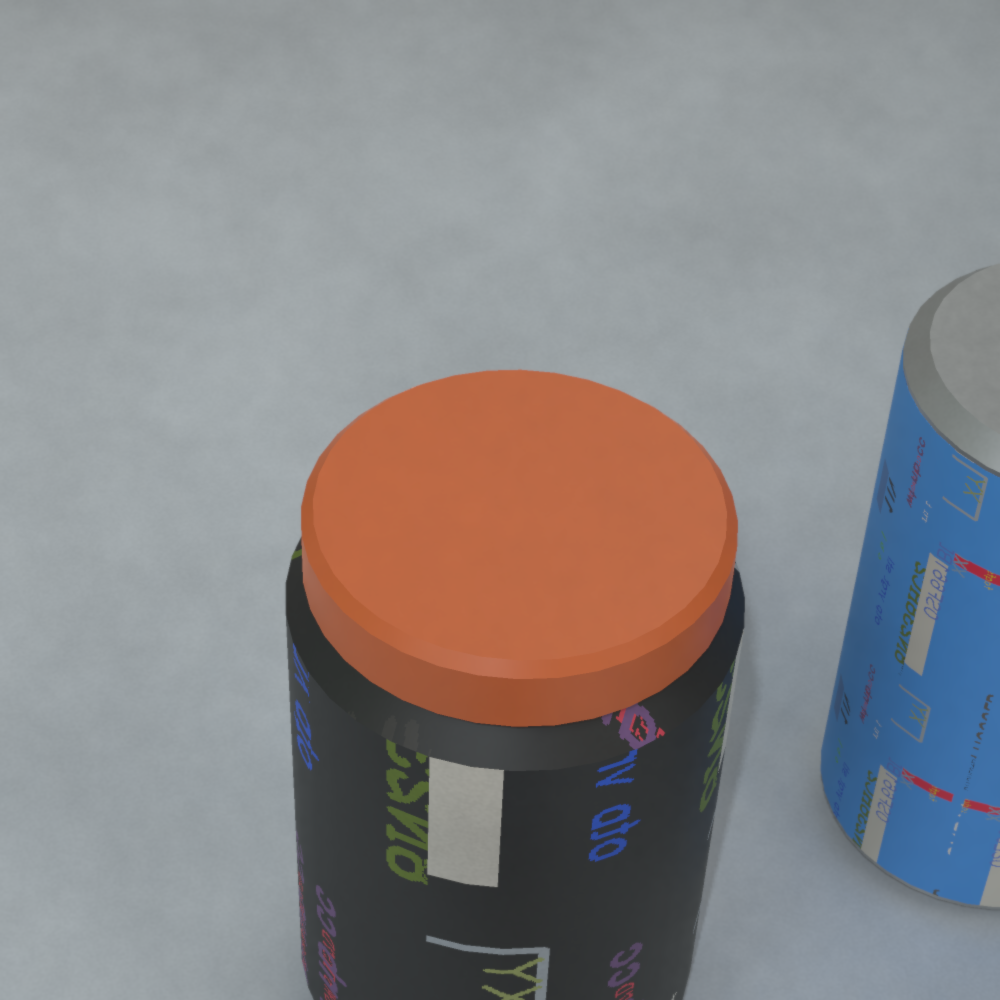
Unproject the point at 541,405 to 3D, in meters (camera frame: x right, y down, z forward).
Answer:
(0.007, -0.016, 0.388)

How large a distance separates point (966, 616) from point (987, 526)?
0.023 metres

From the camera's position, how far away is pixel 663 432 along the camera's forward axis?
38.4 centimetres

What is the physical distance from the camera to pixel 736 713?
50.4 centimetres

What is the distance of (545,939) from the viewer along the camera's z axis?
38.9 cm

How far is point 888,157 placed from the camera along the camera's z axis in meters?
0.655

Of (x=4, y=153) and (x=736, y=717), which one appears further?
(x=4, y=153)

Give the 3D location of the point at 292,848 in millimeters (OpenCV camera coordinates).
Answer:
(-43, 72, 474)

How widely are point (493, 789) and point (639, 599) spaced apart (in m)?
0.038

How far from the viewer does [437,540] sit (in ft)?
1.195

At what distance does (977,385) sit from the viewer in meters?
0.399

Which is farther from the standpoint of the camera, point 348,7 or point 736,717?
point 348,7

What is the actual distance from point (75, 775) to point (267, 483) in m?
0.096

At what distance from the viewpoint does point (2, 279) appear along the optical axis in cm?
60.3

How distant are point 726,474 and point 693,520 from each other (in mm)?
191

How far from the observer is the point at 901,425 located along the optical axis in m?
0.411

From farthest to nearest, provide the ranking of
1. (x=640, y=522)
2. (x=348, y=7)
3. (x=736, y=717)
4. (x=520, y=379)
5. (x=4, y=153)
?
(x=348, y=7) > (x=4, y=153) > (x=736, y=717) > (x=520, y=379) > (x=640, y=522)

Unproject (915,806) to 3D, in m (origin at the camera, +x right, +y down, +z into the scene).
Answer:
(0.081, 0.060, 0.452)

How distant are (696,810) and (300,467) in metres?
0.193

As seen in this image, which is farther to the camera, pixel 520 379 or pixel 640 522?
pixel 520 379

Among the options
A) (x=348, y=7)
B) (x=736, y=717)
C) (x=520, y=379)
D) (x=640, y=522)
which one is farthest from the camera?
(x=348, y=7)

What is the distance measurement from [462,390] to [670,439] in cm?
3.6

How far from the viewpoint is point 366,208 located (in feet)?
2.067
